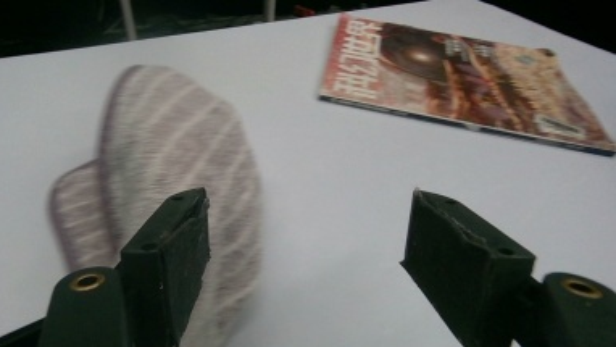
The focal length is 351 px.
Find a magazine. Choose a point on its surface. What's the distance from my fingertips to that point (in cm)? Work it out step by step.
Where the fingertips would meet: pixel (303, 217), depth ≈ 11.4 cm
Magazine: pixel (465, 72), depth ≈ 37.5 cm
Ahead = object depth − fingertip depth = 37.5 − 11.4 = 26.1 cm
Right of the fingertips ≈ 19.6 cm
Down from the fingertips ≈ -13.8 cm
Total distance = √(ahead² + right² + down²) = √(26.1² + 19.6² + (-13.8)²) = 35.4 cm
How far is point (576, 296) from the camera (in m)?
0.062
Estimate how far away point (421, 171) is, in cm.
26.6
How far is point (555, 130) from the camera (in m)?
0.311
